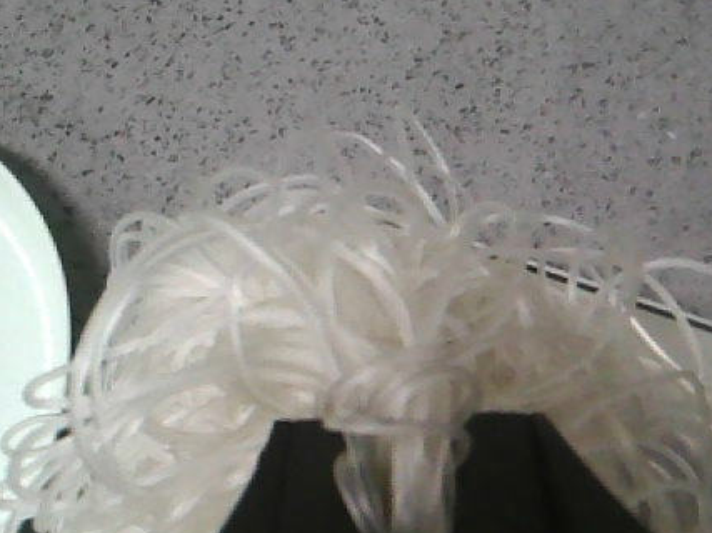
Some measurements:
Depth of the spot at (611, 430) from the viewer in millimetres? 154
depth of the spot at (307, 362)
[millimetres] 132
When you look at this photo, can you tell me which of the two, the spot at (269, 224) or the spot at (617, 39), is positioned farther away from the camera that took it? spot at (617, 39)
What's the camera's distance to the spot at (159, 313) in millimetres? 155
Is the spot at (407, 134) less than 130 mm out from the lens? No
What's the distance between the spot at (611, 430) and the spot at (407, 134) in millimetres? 137
